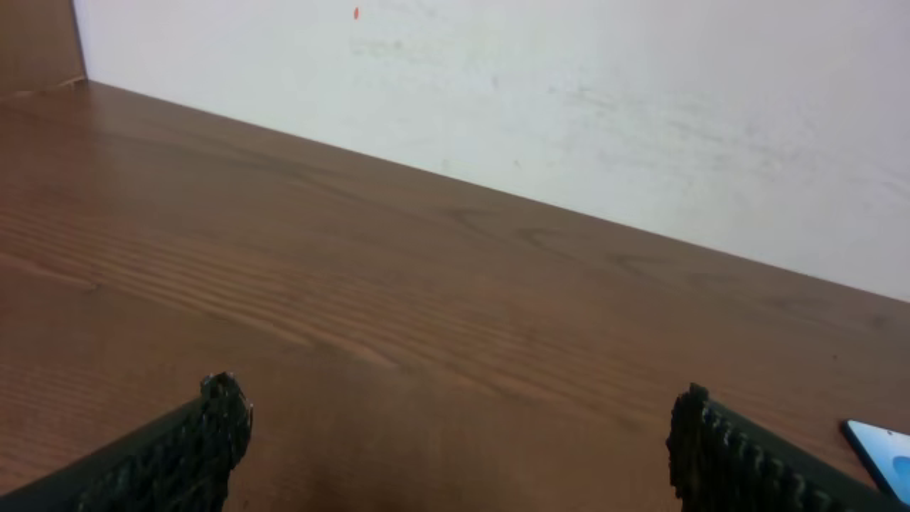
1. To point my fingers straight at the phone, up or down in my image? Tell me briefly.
In the wrist camera frame, the gripper points at the phone by going down.
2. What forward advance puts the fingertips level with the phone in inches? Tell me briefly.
Measured along the approach axis, the fingertips are short of the phone by 7.4 inches.
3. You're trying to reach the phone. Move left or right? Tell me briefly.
Horizontally, the phone is offset from the gripper to the right.
